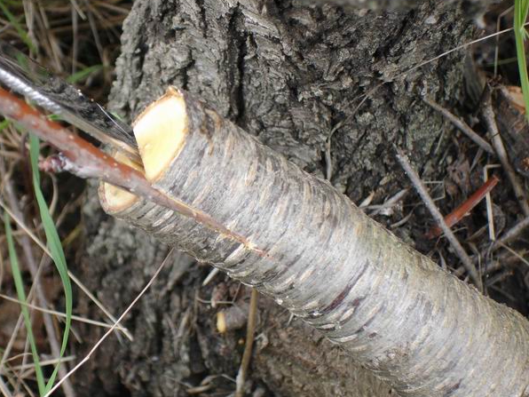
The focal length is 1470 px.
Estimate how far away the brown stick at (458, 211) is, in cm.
47.4
